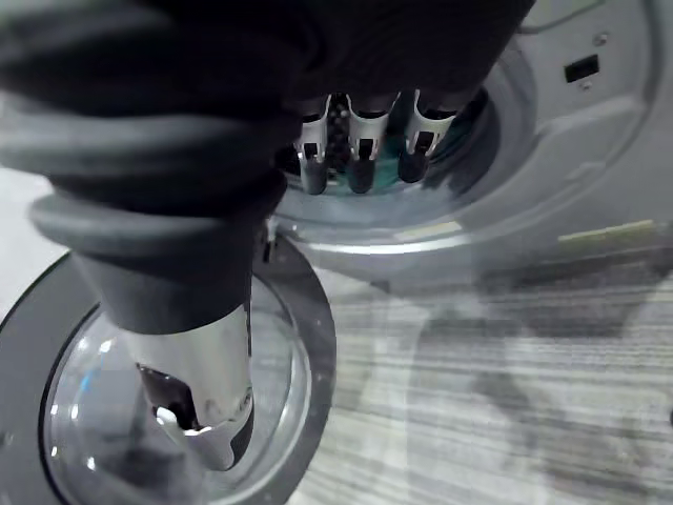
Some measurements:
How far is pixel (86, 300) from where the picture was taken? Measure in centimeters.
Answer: 28.7
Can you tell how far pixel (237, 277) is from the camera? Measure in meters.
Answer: 0.064
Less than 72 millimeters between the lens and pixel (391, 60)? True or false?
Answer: True.
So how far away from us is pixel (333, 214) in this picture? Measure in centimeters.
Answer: 44.3
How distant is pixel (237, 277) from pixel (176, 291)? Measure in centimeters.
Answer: 1.1
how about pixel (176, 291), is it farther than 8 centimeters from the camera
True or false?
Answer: False.
